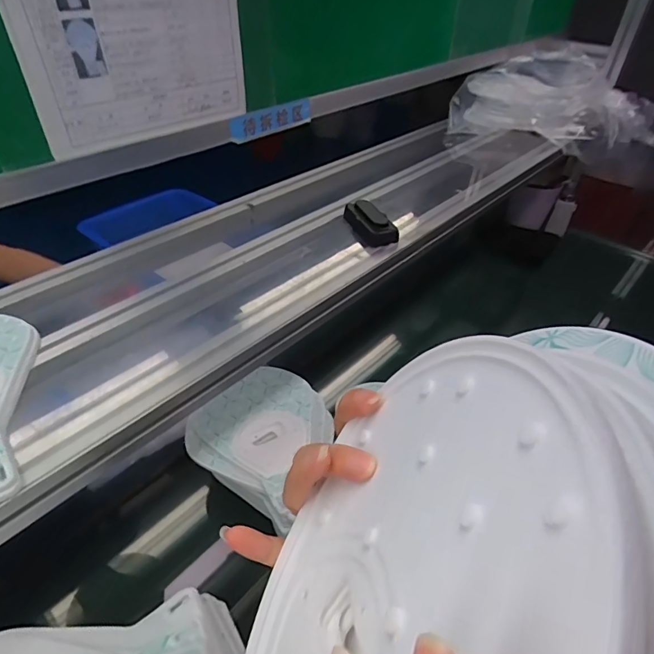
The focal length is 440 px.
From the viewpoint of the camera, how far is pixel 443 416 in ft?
0.565

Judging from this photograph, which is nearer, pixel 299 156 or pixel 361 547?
pixel 361 547

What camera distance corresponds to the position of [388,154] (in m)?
0.916

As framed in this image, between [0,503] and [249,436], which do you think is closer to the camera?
[0,503]

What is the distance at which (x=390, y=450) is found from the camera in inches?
7.81

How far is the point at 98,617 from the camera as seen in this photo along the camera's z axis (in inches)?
31.98

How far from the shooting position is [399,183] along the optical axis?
2.861 feet

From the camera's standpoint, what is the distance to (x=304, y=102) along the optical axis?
21.83 inches

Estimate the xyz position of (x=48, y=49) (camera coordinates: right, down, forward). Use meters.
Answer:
(-0.218, -0.217, 0.345)

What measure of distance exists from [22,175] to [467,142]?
93.1cm

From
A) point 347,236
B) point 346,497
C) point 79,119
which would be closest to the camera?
point 346,497

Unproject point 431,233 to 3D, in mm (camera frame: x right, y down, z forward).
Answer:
(158, -140, 663)

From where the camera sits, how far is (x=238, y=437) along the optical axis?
62.7cm

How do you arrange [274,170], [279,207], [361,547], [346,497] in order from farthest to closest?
[274,170] > [279,207] > [346,497] > [361,547]

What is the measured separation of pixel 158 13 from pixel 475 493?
0.460 meters

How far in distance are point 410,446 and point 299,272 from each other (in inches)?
19.68

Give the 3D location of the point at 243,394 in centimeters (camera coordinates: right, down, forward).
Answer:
(-12.8, 10.3, 67.4)

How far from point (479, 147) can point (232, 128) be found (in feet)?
2.439

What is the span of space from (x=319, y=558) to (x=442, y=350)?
0.109 metres

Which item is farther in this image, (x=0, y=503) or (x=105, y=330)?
(x=105, y=330)

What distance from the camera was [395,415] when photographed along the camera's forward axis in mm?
209

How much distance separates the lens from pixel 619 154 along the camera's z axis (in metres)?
1.016

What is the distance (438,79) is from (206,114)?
428mm
